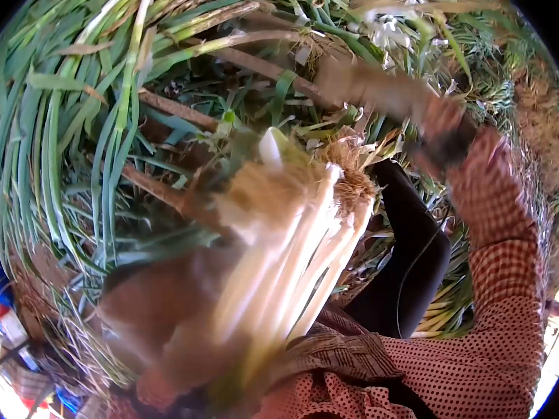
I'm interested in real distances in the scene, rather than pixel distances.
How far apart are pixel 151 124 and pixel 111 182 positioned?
37.5cm

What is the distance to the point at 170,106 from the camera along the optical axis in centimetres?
37.1

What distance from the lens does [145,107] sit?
15.09 inches

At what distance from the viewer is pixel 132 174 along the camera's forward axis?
365 mm

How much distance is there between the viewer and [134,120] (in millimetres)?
323

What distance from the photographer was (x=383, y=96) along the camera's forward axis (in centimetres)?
17.4

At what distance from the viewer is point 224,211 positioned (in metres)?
0.240

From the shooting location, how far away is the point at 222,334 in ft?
0.687

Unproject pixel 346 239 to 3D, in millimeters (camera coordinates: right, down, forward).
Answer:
(95, 42, 291)

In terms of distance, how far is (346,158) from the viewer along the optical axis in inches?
14.91

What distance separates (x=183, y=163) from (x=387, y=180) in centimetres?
61.3

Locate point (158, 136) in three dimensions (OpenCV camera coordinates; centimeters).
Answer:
(-40.9, -25.6, 61.9)

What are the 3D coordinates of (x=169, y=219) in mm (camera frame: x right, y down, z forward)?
(-369, 30, 656)

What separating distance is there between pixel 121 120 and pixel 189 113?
0.143 metres

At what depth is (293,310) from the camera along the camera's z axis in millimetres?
246
